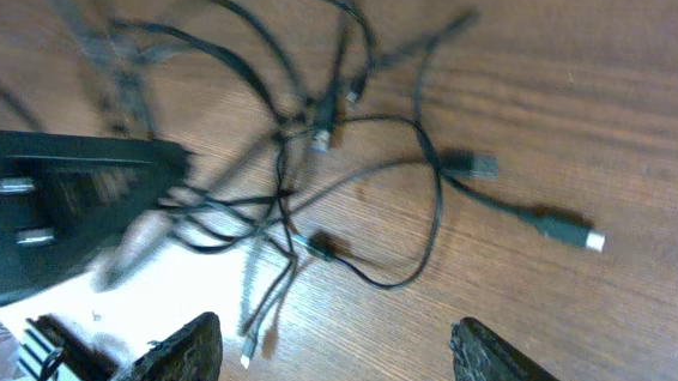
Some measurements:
What's the camera depth reading for the surface at (x=569, y=331)? Reply in plain English. Answer: The range from the camera to the surface at (x=569, y=331) is 20.3 centimetres.
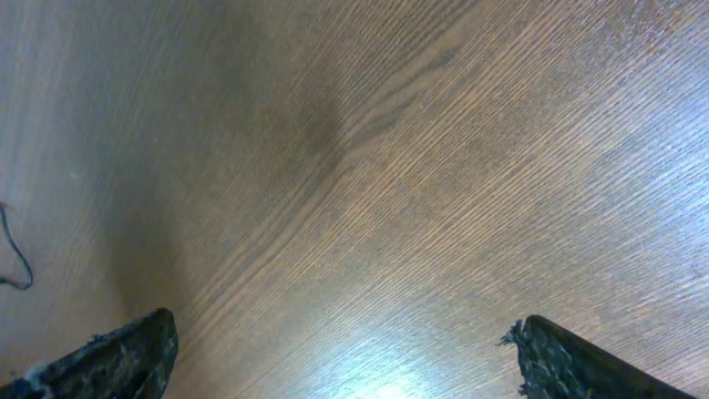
What's the camera depth reading for the surface at (x=258, y=327)? Reply in plain English. Answer: The range from the camera to the surface at (x=258, y=327) is 33.9 centimetres.
